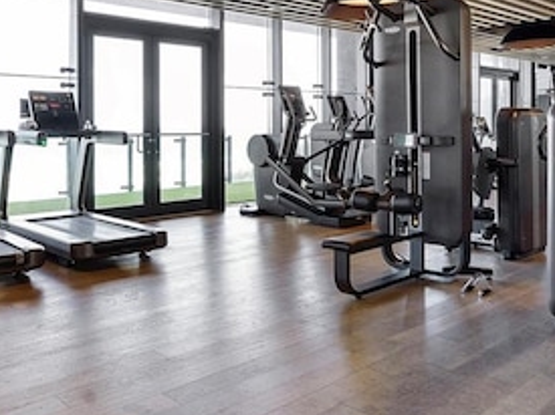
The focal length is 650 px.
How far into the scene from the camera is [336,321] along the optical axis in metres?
4.18

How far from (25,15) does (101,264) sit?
12.2ft

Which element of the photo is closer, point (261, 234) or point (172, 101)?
point (261, 234)

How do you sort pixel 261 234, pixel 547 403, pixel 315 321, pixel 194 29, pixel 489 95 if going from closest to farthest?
pixel 547 403 → pixel 315 321 → pixel 261 234 → pixel 194 29 → pixel 489 95

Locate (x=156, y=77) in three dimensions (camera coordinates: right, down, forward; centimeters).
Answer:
(-166, -184, 907)

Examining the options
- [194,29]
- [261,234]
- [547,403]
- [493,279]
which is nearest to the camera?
[547,403]

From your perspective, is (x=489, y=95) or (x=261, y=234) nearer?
(x=261, y=234)

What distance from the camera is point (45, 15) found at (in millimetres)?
8182

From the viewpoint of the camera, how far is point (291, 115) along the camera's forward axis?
7.85 meters

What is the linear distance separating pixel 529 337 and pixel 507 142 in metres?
2.75

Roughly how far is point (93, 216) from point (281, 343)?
407cm

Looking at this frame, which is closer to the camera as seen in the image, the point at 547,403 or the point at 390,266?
the point at 547,403

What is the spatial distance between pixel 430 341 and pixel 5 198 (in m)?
4.98

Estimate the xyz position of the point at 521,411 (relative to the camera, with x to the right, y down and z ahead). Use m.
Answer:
(1.05, 0.86, 2.82)

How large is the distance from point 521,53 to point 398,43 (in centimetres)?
1034

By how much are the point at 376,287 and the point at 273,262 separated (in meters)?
1.42

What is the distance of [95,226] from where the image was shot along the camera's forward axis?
22.0 ft

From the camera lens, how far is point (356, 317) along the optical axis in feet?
13.9

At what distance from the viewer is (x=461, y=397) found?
2989 mm

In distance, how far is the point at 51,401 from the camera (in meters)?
3.15

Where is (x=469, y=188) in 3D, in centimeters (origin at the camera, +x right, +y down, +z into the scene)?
(149, -16, 491)

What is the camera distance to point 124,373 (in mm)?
3461

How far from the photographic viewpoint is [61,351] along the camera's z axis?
3.82m
